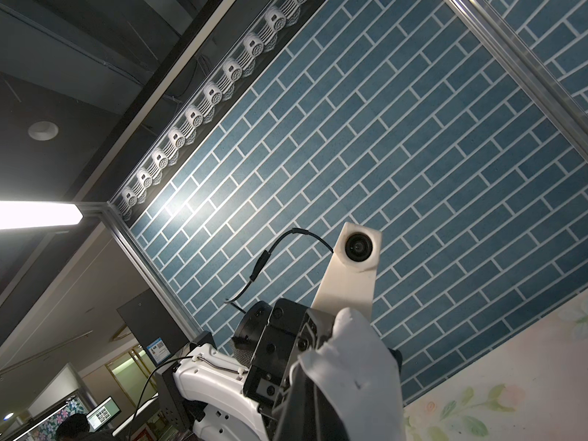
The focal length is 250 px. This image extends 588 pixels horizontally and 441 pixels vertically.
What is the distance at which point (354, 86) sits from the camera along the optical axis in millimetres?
608

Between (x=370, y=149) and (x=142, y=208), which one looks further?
(x=142, y=208)

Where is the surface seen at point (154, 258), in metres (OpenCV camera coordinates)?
(-0.428, 0.109, 0.782)

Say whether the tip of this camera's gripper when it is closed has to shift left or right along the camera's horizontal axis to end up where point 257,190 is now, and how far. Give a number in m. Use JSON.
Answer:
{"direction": "left", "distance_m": 0.102}

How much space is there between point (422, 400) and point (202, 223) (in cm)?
69.5

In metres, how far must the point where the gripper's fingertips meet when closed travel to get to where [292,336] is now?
0.106

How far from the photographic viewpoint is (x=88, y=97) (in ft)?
6.418

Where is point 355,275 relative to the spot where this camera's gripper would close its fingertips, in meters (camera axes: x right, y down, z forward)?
(0.045, -0.011, 0.107)

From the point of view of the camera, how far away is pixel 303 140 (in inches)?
25.39

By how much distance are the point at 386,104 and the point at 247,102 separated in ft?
1.166

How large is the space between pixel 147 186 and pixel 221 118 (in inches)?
11.89

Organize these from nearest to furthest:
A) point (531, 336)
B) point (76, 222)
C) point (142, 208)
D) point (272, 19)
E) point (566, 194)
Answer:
1. point (531, 336)
2. point (566, 194)
3. point (272, 19)
4. point (76, 222)
5. point (142, 208)

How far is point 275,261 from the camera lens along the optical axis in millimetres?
684

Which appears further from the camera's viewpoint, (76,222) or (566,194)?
(76,222)

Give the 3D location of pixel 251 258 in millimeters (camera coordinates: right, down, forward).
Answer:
(-116, 102, 699)

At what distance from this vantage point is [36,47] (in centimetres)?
159.6

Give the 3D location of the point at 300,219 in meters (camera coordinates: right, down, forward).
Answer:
(0.019, 0.000, 0.660)

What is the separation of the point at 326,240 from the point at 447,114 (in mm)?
395

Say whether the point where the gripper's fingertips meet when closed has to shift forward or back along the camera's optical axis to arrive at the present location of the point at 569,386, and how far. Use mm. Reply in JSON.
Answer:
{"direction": "forward", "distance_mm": 266}

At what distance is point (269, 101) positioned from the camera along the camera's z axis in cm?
66.0

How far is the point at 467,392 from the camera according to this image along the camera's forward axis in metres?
0.475

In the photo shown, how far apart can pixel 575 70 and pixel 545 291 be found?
0.424 m

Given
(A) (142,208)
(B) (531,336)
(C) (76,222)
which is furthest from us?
(A) (142,208)

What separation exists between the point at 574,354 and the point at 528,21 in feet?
1.885

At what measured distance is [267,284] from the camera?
0.696 meters

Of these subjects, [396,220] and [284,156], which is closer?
[396,220]

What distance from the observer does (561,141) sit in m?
0.513
